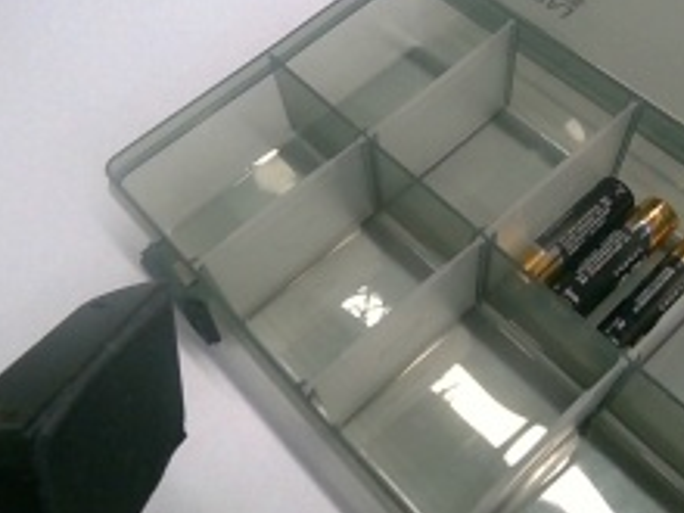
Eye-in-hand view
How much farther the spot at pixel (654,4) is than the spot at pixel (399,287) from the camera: 3.4 cm.
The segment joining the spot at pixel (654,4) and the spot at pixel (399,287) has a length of 15.0 cm.
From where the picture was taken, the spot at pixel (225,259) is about 19.2 cm away.
